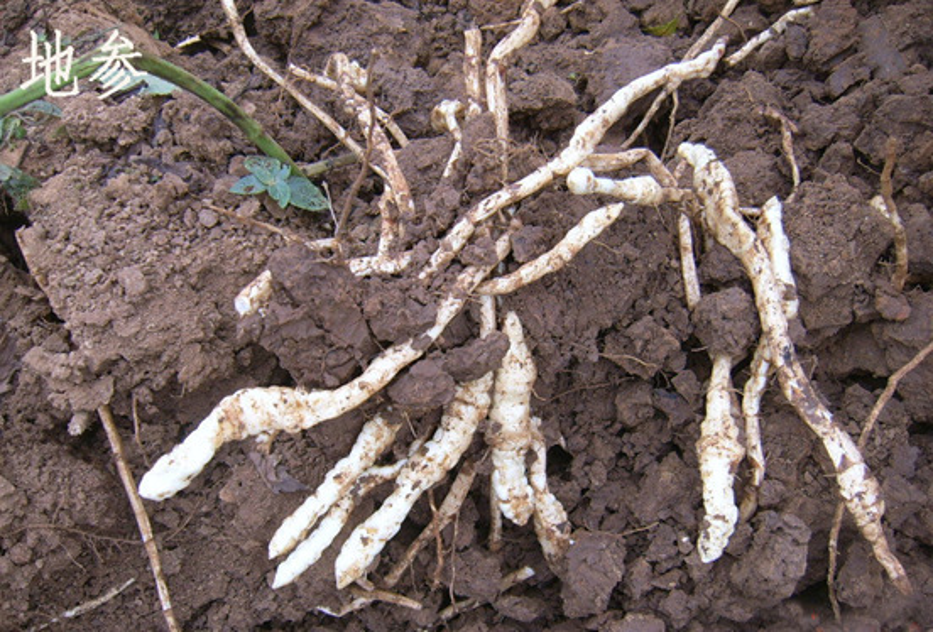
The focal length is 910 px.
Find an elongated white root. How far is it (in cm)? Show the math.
Location: (786, 355)
Edges: (685, 142), (905, 592)
Size in pixels = √((905 − 685)² + (592 − 142)²) = 501 px
Actual size ≈ 18.1 cm
Depth = focal length × actual size ÷ size in pixels = 910 × 18.1 ÷ 501 = 32.9 cm
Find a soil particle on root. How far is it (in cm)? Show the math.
Location: (725, 321)
Edges: (724, 289), (731, 357)
Size in pixels = √((731 − 724)² + (357 − 289)²) = 68 px
Actual size ≈ 2.5 cm
Depth = focal length × actual size ÷ size in pixels = 910 × 2.5 ÷ 68 = 33.5 cm
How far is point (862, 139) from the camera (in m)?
0.357
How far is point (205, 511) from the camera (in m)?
0.355
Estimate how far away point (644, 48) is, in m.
0.394
